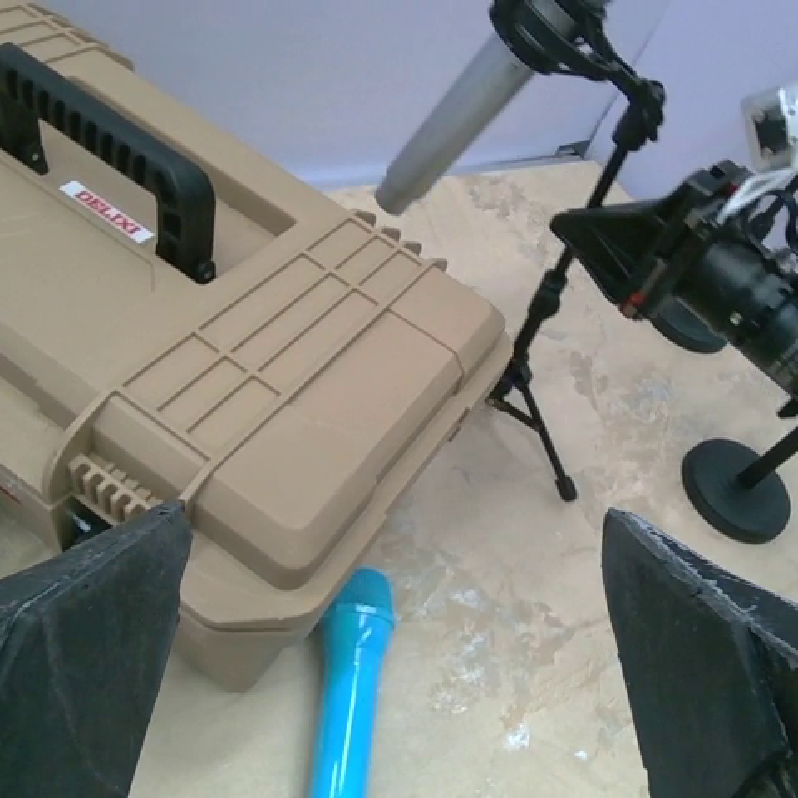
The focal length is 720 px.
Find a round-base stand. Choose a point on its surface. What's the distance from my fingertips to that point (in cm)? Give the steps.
Where the fingertips would meet: at (396, 523), depth ≈ 14.8 cm
Round-base stand: at (743, 511), depth ≈ 65.3 cm
Ahead = object depth - fingertip depth = 65.3 - 14.8 = 50.5 cm
Right of the fingertips ≈ 29.1 cm
Down from the fingertips ≈ 7.3 cm
Total distance = √(ahead² + right² + down²) = √(50.5² + 29.1² + 7.3²) = 58.7 cm
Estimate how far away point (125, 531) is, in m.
0.123
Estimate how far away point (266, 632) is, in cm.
30.1
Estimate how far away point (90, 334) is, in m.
0.312
